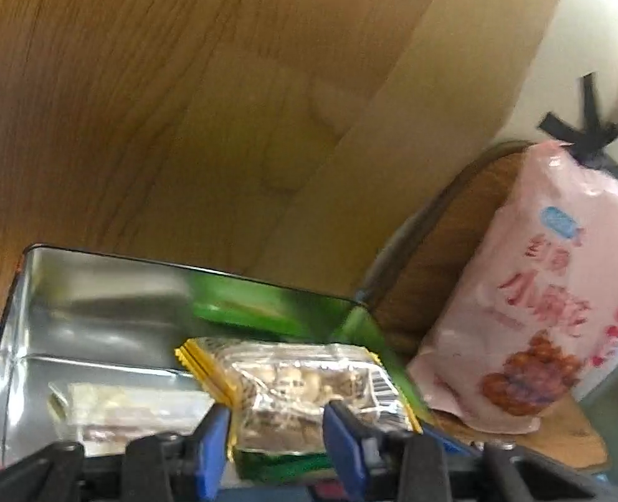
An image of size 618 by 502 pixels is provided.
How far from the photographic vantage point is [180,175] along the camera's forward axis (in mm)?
256

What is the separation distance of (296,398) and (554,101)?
12.30 inches

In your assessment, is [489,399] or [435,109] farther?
[489,399]

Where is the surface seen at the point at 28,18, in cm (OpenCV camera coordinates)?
(-12.9, -11.5, 17.0)

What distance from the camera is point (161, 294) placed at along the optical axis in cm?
23.9

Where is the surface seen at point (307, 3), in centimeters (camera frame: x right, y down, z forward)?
(0.1, -12.3, 20.6)

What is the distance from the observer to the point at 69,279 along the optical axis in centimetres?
20.8

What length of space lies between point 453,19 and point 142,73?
167mm

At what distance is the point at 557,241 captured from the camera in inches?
12.00

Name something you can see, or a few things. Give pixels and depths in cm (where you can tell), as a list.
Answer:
- open metal tin (75, 302): 21.8 cm
- clear snack packet (299, 395)
- big pink snack bag (555, 308): 32.1 cm

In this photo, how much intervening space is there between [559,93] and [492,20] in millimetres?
122

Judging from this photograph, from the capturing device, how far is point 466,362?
1.130ft

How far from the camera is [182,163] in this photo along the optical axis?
251mm

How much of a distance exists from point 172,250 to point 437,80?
19.3 centimetres

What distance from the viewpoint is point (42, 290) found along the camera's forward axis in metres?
0.204

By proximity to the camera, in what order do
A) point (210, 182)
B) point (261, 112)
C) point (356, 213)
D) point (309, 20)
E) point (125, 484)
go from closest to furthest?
point (125, 484), point (309, 20), point (261, 112), point (210, 182), point (356, 213)

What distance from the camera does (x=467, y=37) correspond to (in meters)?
0.235

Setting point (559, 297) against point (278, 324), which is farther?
point (559, 297)
